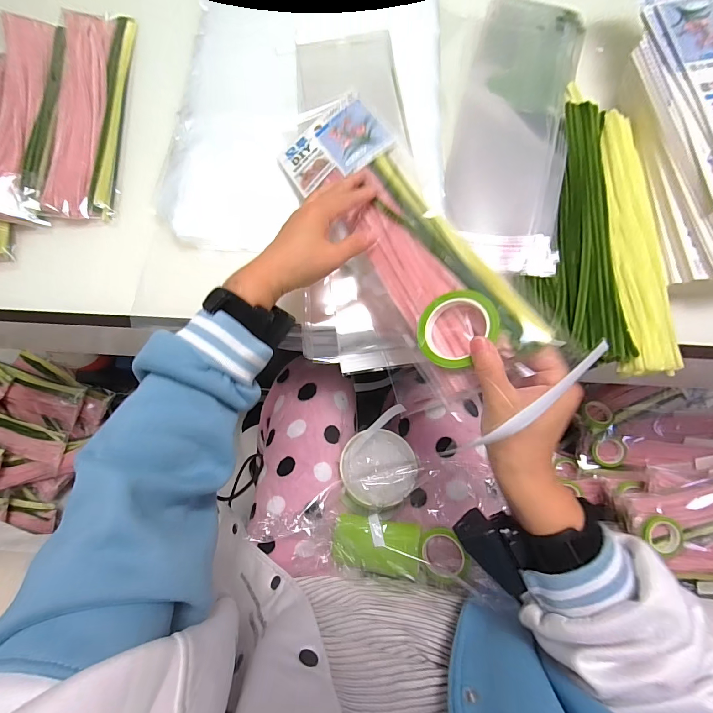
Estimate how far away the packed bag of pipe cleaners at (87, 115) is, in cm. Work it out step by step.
Edge pixels: (101, 18), (75, 220)
Real size ≈ 25.4 cm
Apparent size = √((101 − 75)² + (220 − 18)²) = 204 px
Focal length ≈ 370 px
Depth = focal length × real size / apparent size = 370 × 25.4 / 204 = 46.1 cm
